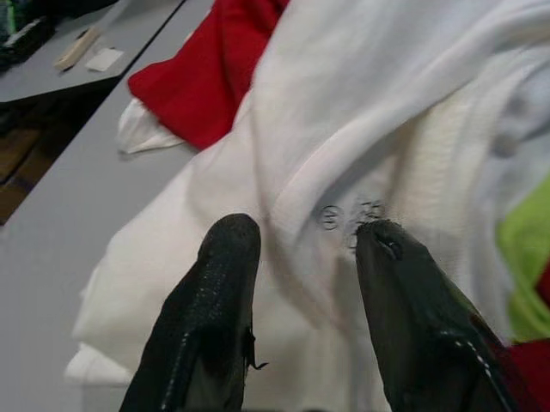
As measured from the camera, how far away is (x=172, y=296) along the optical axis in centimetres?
6.9

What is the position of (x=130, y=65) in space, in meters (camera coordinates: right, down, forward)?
(-0.231, -0.226, 0.556)

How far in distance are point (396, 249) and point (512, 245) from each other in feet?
0.20

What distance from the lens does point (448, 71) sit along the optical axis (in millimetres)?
116

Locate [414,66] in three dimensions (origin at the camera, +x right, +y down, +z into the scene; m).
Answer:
(0.050, -0.049, 0.120)

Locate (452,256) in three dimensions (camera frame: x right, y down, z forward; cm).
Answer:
(5.9, 1.7, 11.2)

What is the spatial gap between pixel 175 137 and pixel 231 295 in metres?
0.31

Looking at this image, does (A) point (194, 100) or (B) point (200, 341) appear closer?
(B) point (200, 341)

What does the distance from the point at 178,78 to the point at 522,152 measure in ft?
1.02

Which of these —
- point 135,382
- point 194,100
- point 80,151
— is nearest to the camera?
point 135,382

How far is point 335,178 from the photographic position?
112mm

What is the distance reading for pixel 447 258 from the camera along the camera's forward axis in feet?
0.37

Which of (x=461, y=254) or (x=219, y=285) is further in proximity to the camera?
(x=461, y=254)

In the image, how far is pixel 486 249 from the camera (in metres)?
0.12

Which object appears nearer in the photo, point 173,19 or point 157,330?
point 157,330

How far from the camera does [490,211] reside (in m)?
0.11

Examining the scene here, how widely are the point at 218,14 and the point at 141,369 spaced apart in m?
0.35

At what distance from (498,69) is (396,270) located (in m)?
0.09

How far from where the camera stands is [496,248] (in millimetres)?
113

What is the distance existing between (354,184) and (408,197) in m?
0.02

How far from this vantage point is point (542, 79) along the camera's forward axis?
119 mm

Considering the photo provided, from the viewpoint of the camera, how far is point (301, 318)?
124mm

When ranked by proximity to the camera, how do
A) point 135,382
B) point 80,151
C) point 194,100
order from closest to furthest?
point 135,382 < point 194,100 < point 80,151
